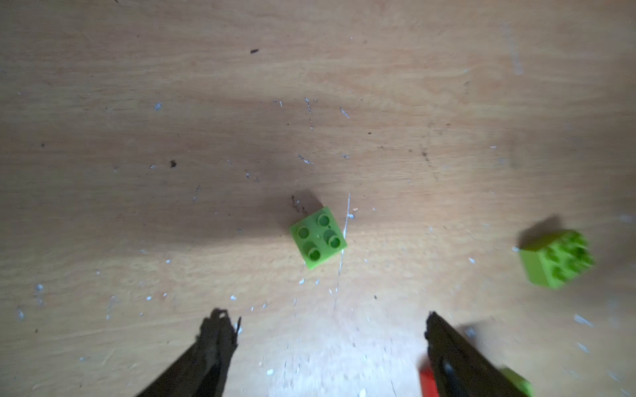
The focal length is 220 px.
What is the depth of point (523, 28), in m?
0.22
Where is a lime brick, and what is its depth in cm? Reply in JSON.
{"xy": [318, 237], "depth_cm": 15.6}
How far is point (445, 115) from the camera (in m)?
0.20
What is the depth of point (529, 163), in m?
0.21
